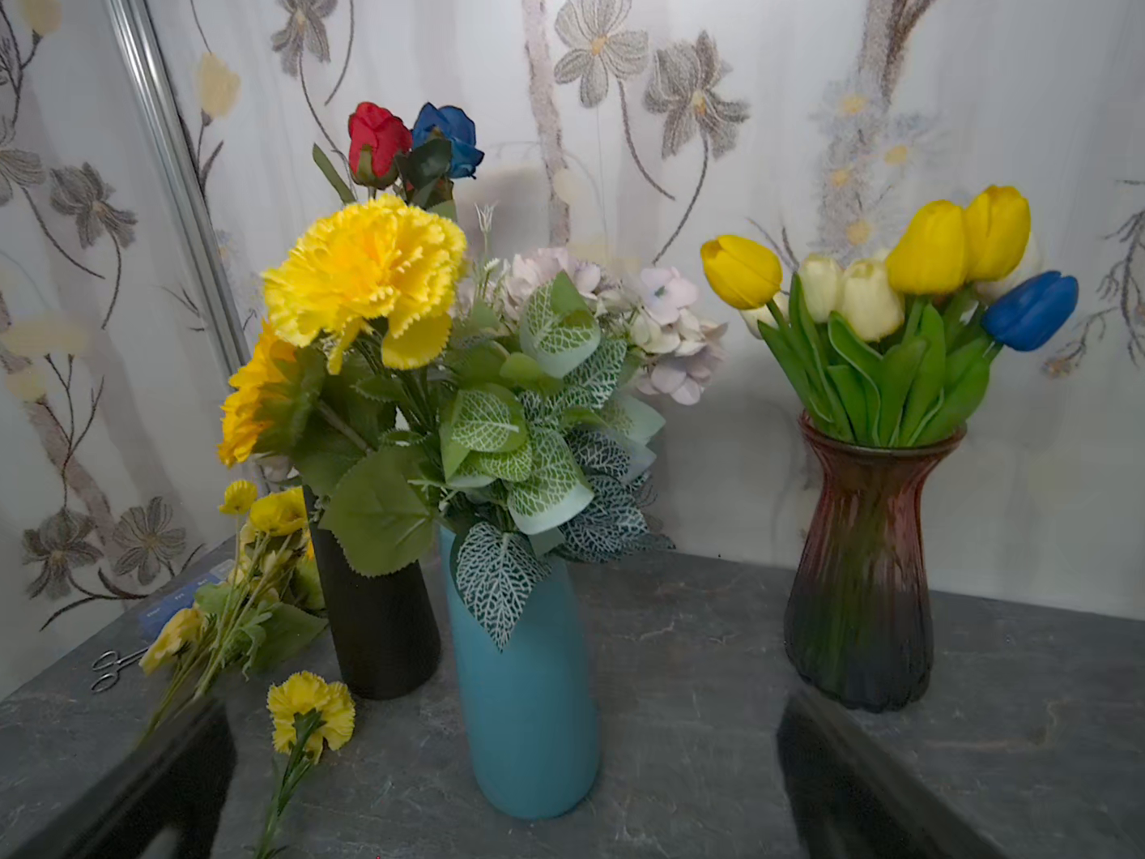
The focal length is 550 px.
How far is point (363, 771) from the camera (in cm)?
45.5
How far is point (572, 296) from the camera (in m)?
0.258
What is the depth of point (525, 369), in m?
0.261
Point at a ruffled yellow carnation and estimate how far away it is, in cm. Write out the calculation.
Pixel: (374, 262)
Edge pixels: (264, 292), (457, 277)
Span in the image = sqrt((457 - 264)**2 + (292 - 277)**2) = 194 px
Real span ~ 7.4 cm
Distance = focal length * real span / span in the image = 550 * 7.4 / 194 = 21.0 cm
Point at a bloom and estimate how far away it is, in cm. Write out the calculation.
Pixel: (741, 265)
Edge pixels: (708, 279), (779, 261)
Span in the image = sqrt((779 - 708)**2 + (279 - 261)**2) = 73 px
Real span ~ 4.0 cm
Distance = focal length * real span / span in the image = 550 * 4.0 / 73 = 30.1 cm
